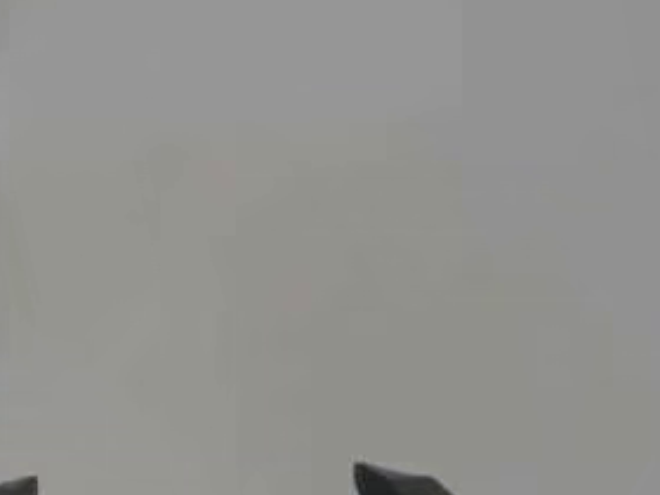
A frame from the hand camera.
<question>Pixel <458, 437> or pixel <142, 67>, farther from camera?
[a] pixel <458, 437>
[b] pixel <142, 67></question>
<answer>b</answer>
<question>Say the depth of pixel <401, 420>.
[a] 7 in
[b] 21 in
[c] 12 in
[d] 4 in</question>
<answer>b</answer>
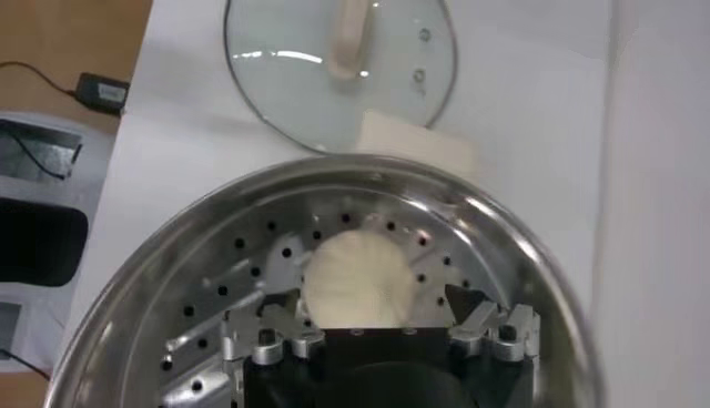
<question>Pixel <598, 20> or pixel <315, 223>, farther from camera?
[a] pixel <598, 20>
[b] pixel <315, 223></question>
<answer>a</answer>
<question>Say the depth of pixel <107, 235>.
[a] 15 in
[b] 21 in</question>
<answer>a</answer>
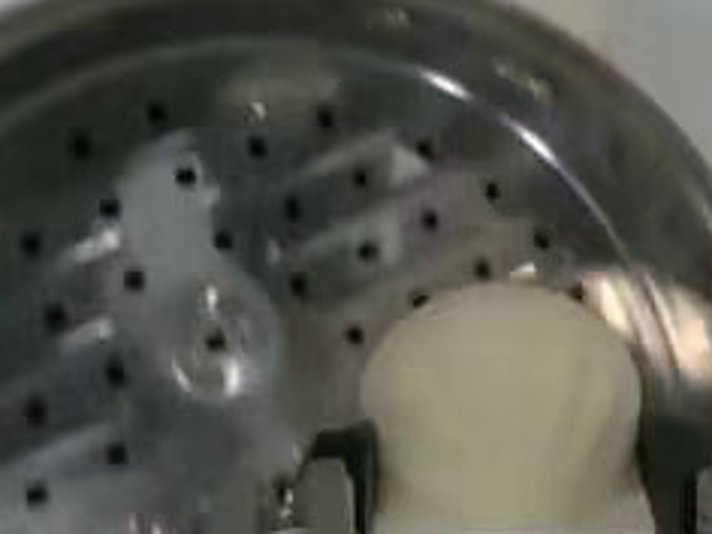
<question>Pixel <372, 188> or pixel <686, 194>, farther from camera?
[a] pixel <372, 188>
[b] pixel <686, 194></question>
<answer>a</answer>
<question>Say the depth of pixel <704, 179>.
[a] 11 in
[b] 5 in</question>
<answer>a</answer>
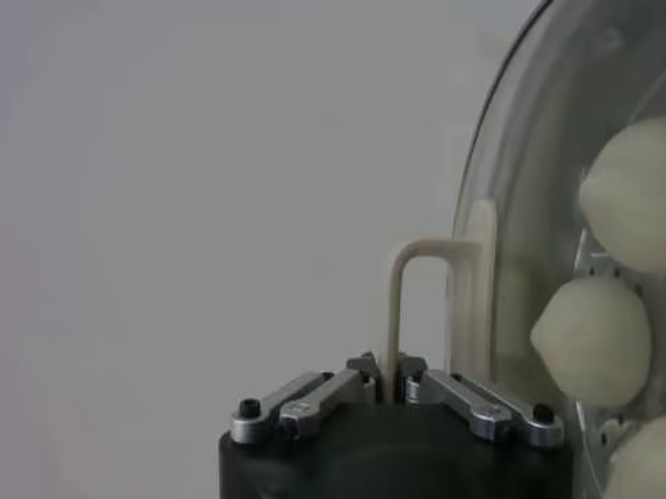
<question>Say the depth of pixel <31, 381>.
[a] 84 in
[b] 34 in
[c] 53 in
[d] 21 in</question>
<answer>d</answer>
